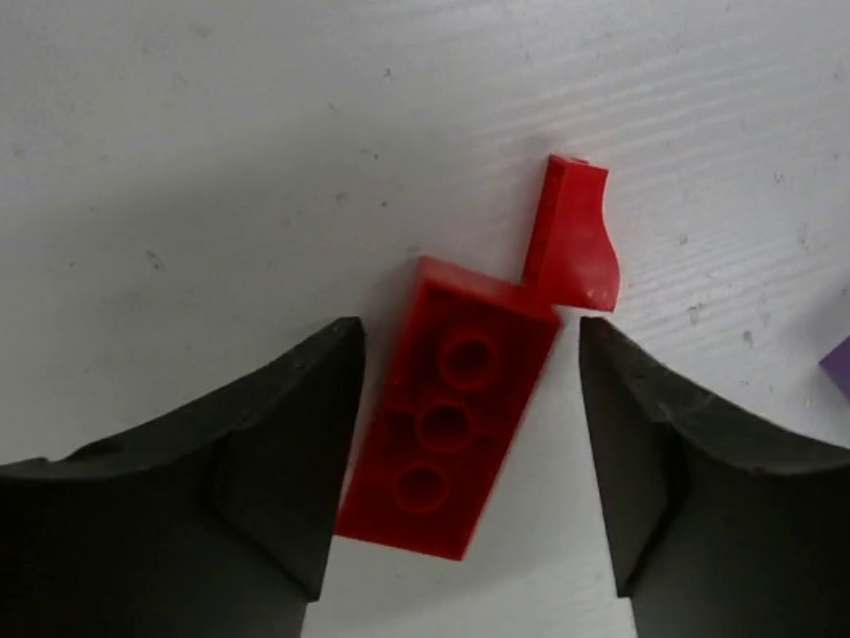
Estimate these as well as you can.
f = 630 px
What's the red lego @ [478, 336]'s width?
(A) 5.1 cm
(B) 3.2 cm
(B) 3.2 cm
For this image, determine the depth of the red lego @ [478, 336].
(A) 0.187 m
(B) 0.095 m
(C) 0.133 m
(C) 0.133 m
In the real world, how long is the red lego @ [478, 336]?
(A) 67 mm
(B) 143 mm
(A) 67 mm
